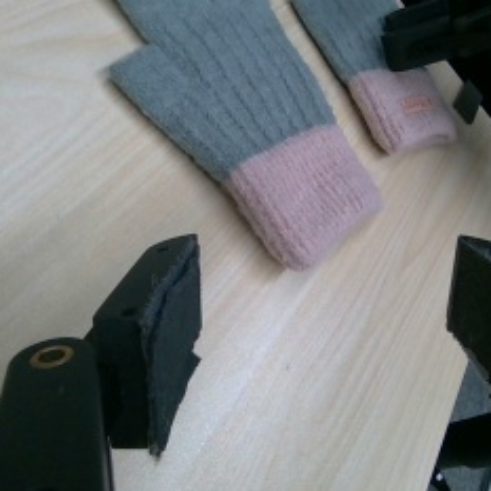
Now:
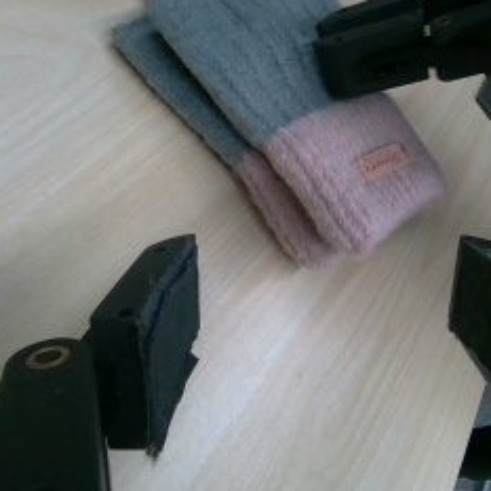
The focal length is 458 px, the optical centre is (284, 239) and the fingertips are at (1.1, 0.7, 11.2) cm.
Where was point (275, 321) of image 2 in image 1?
[264, 319]
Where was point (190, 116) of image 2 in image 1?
[182, 140]
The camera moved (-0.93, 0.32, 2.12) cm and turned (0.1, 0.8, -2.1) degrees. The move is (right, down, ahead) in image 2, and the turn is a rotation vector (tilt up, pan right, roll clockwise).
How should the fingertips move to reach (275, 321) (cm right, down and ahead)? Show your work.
Same point in image 1: (264, 319)
Lens distortion: small
Without the rotation = (264, 319) rotated by (-0.1, -0.8, 2.1) degrees = (255, 319)
Disparity in x = 255 - 275 = -20 px
Pixels from centre = 255 - 284 = -29 px
Depth = (focal length · move right - pixels from centre · move ahead) / disparity = (458 · (-0.93) - (-29) · 2.12) / (-20) = (-425.94 - (-61.48)) / (-20) = -364.46 / (-20) = 18.2 cm
Right of the camera = (x - centre x) · depth / focal length = (275 - 284) · 18.2 / 458 = -0.4 cm
Down from the camera = (y - centre y) · depth / focal length = (321 - 239) · 18.2 / 458 = 3.3 cm
Offset = (right, down, depth) - fingertips = (-0.4, 3.3, 18.2) - (1.1, 0.7, 11.2) = (-1.5, 2.6, 7.0) cm
Between the fingers? no
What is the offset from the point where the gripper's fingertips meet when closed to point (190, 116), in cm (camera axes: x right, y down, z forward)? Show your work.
Same point in image 1: (182, 140)
Lens distortion: small
Without the rotation = (182, 140) rotated by (-0.1, -0.8, 2.1) degrees = (179, 137)
Disparity in y = 137 - 116 = 21 px
Pixels from centre = 137 - 239 = -102 px
Depth = (focal length · move down - pixels from centre · move ahead) / disparity = (458 · 0.32 - (-102) · 2.12) / 21 = (146.56 - (-216.24)) / 21 = 362.8 / 21 = 17.3 cm
Right of the camera = (x - centre x) · depth / focal length = (190 - 284) · 17.3 / 458 = -3.6 cm
Down from the camera = (y - centre y) · depth / focal length = (116 - 239) · 17.3 / 458 = -4.6 cm
Offset = (right, down, depth) - fingertips = (-3.6, -4.6, 17.3) - (1.1, 0.7, 11.2) = (-4.7, -5.3, 6.1) cm
Between the fingers? no
